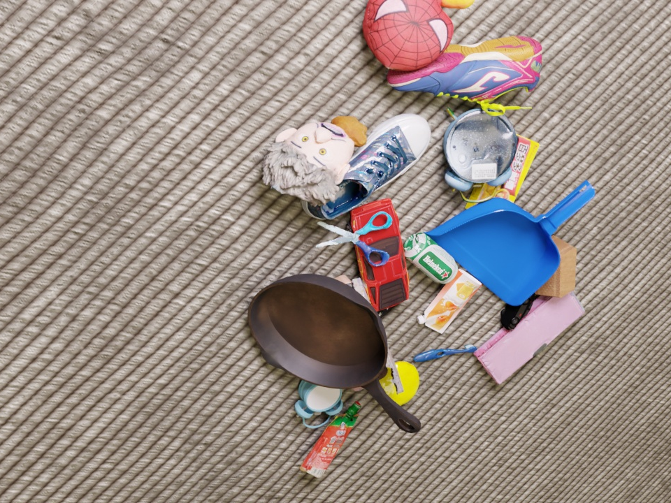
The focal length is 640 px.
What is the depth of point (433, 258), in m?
1.069
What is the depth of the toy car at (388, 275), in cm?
105.6
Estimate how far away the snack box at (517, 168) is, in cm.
110.8
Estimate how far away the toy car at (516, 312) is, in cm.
122.6
